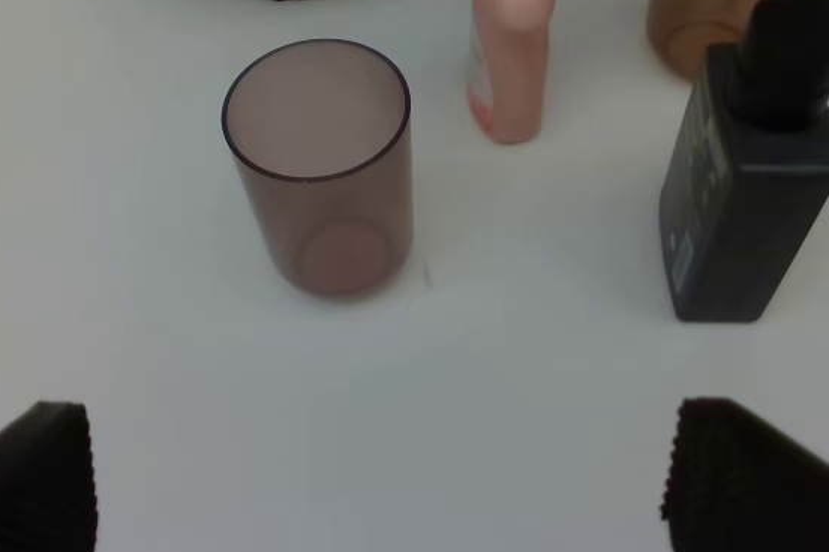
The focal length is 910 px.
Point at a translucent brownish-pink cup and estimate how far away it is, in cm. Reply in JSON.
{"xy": [317, 111], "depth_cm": 38.2}
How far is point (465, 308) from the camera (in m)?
0.406
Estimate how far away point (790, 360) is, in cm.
38.4
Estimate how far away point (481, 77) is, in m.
0.429
